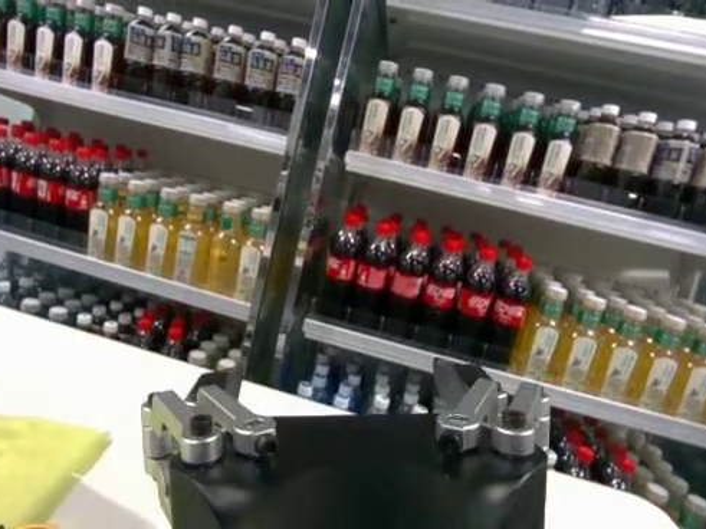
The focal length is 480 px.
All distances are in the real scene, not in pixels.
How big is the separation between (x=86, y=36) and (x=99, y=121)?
1.128 feet

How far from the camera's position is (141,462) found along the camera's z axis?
32.8cm

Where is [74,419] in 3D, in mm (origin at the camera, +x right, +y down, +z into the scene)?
(-215, 119, 354)

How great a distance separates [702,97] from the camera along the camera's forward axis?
1.050m

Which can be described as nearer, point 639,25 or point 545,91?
point 639,25

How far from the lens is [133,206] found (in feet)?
3.386

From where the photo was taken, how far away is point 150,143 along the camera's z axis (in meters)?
1.313

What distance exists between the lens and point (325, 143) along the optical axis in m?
0.850

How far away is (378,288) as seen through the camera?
988 mm

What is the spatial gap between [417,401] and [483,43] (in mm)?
802

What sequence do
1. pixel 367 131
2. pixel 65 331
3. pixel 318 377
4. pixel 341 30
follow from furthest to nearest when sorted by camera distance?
pixel 318 377 > pixel 367 131 > pixel 341 30 > pixel 65 331

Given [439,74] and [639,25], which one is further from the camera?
[439,74]

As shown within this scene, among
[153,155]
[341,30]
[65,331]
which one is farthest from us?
[153,155]

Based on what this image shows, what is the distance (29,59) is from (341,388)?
1.031 m

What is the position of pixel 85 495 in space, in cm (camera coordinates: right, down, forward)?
(-16.7, 14.4, 28.6)

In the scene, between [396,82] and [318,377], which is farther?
[318,377]

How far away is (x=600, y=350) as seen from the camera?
0.953 metres

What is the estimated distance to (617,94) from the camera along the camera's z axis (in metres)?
1.129

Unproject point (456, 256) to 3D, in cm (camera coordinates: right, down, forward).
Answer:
(20.8, -1.6, 97.6)

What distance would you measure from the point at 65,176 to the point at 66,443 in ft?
2.983

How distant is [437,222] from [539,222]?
0.823 ft

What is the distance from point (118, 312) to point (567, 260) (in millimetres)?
1140

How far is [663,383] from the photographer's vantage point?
93.7 centimetres
